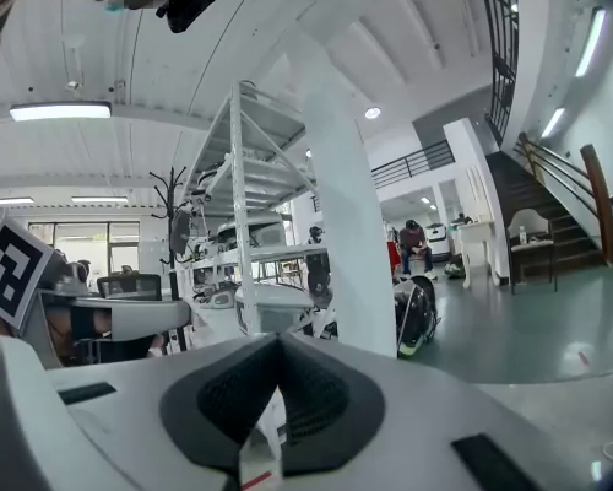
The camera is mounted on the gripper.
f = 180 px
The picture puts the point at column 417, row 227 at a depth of 2.83 m.
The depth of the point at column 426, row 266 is 2.75 m.
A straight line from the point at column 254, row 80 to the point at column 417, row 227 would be 2.99 m long.
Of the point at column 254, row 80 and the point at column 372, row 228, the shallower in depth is the point at column 372, row 228.
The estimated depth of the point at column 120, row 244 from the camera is 3.31 m.
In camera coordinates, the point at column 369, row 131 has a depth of 5.72 m.
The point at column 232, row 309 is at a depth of 1.23 m.
